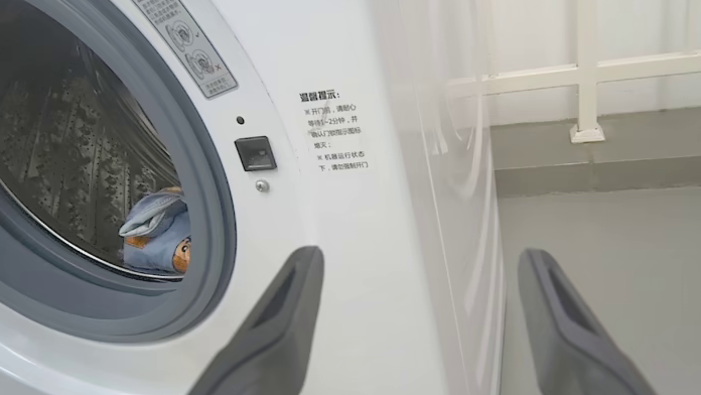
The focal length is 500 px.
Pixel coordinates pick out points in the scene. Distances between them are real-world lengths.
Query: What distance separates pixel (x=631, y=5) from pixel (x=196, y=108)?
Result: approx. 926 mm
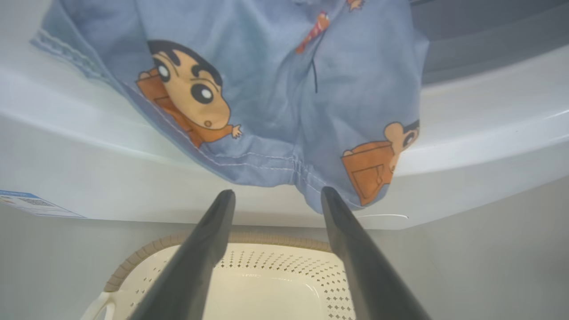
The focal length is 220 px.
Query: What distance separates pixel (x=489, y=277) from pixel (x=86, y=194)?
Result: approx. 677 mm
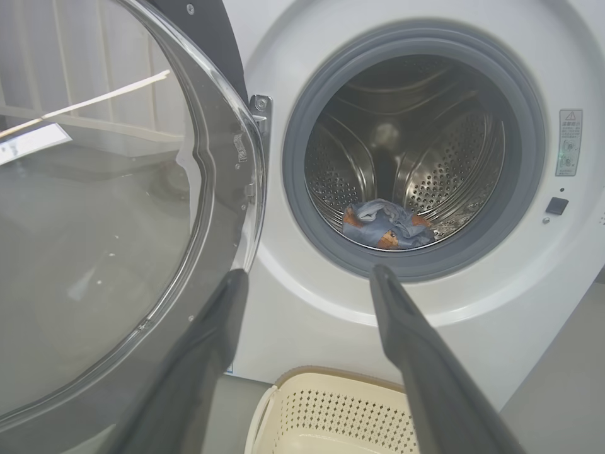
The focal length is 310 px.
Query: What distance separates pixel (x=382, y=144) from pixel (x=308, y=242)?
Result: approx. 368 mm
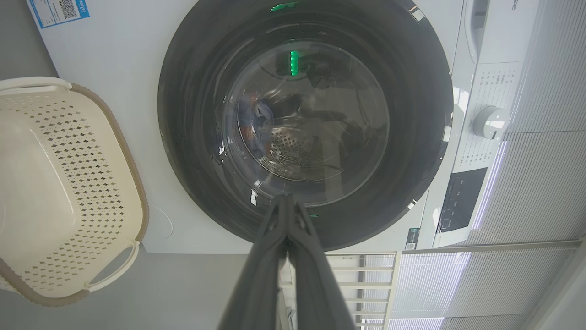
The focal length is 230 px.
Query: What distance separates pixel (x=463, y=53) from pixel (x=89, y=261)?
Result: approx. 682 mm
